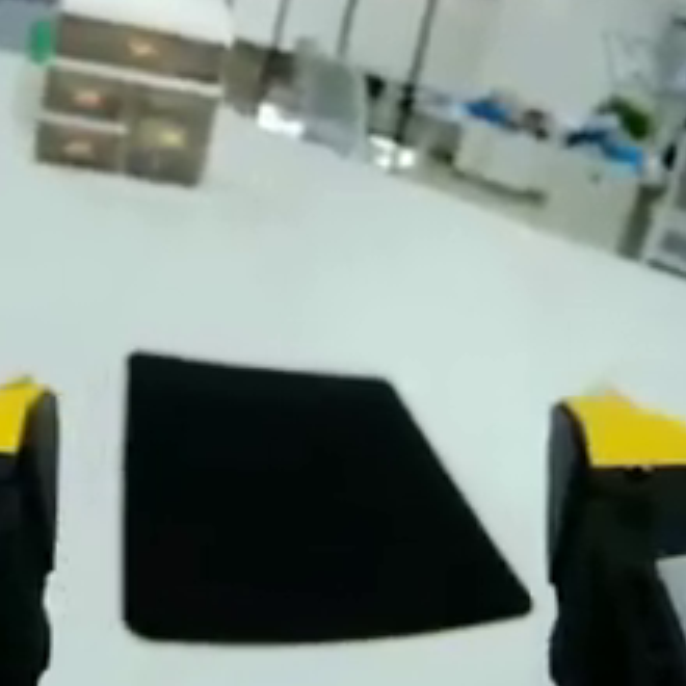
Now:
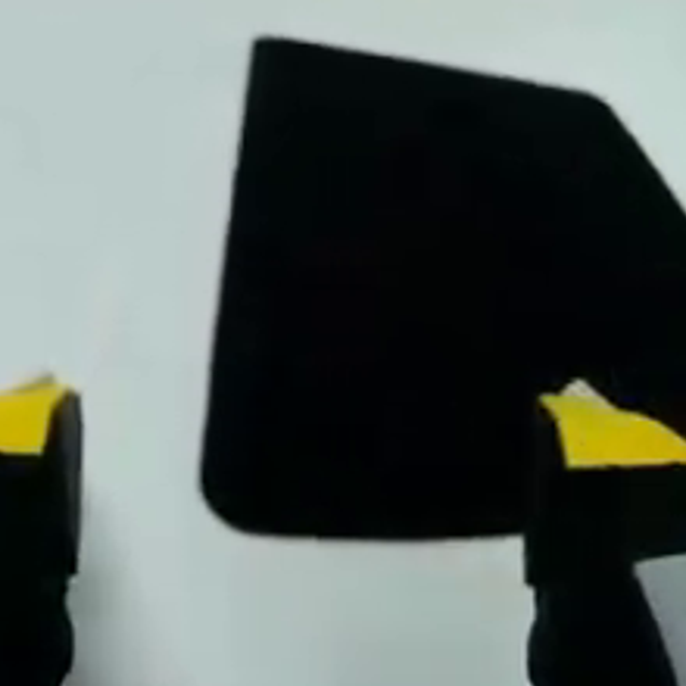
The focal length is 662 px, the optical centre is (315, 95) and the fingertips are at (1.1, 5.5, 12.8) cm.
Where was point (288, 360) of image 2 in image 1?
[167, 557]
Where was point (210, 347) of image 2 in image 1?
[120, 552]
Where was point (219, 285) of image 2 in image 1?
[121, 525]
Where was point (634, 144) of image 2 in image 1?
[411, 422]
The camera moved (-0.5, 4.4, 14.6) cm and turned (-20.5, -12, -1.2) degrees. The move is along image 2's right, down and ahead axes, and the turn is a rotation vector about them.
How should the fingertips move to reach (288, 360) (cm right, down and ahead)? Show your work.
Match in image 1: (167, 557)
Lens distortion: too large to triangulate
Depth ≈ 16.7 cm
Right of the camera ≈ -0.7 cm
Down from the camera ≈ 7.1 cm
From the fingertips = (right, down, depth) - fingertips = (-0.7, 7.1, 16.7) - (1.1, 5.5, 12.8) = (-1.8, 1.6, 3.9) cm
Between the fingers? no
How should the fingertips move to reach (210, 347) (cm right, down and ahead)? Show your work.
Match in image 1: (120, 552)
Lens distortion: too large to triangulate
Depth ≈ 16.7 cm
Right of the camera ≈ -2.8 cm
Down from the camera ≈ 6.8 cm
From the fingertips = (right, down, depth) - fingertips = (-2.8, 6.8, 16.7) - (1.1, 5.5, 12.8) = (-3.9, 1.3, 3.9) cm
Between the fingers? no
